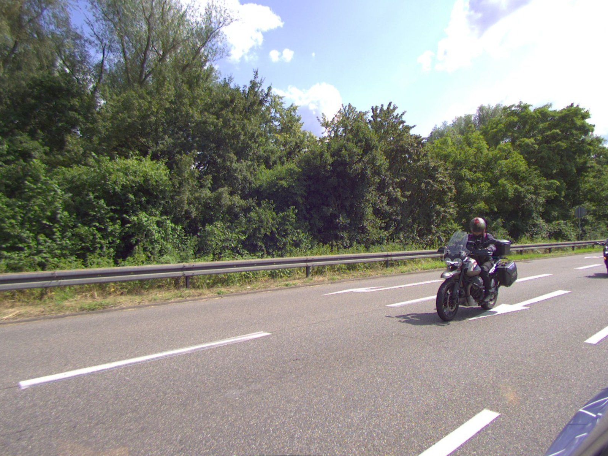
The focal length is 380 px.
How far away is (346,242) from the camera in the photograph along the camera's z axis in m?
17.5

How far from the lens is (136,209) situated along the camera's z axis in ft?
40.5

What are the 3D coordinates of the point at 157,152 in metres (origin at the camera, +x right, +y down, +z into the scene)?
(-7.53, -3.75, 19.03)

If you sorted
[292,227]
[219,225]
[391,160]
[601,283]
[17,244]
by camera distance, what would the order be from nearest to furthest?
[17,244] → [601,283] → [219,225] → [292,227] → [391,160]

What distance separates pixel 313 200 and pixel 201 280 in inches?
309

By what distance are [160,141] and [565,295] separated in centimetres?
1502

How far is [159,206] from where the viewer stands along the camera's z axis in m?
13.2

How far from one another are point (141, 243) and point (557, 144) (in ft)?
123

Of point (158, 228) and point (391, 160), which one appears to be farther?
point (391, 160)

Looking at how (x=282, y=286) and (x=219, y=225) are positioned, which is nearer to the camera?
(x=282, y=286)

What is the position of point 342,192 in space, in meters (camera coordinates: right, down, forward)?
(1.74, -1.58, 17.38)

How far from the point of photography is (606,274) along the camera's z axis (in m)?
12.9

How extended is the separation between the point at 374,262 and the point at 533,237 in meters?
17.5

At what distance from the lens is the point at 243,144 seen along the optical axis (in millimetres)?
18846

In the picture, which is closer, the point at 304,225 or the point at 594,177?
the point at 304,225

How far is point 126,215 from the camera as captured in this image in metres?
12.0

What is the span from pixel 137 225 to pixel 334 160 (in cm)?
883

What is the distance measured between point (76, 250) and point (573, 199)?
51.5 meters

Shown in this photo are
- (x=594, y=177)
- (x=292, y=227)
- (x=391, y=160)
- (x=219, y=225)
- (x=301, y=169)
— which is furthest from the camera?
(x=594, y=177)

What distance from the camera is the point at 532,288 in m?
9.75

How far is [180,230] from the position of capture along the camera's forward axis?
14320mm

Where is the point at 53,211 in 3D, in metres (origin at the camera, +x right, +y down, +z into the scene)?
(-7.30, -0.45, 10.68)

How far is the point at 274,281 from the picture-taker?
36.0ft
